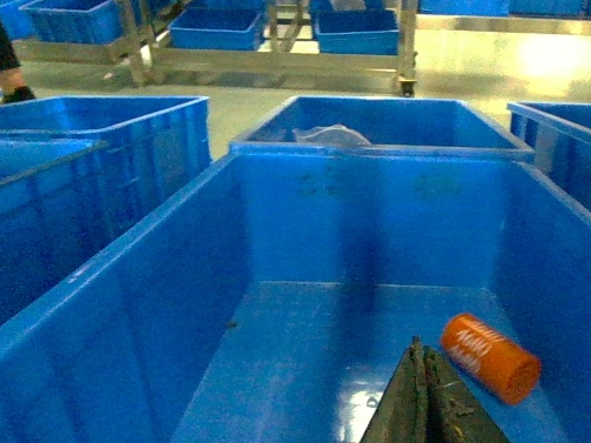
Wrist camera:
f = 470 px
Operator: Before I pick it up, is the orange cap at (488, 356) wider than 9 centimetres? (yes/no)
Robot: No
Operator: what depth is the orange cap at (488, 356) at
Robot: It's roughly 39.1 centimetres from the lens.
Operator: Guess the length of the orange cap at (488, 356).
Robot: Best guess, 8.8 centimetres.
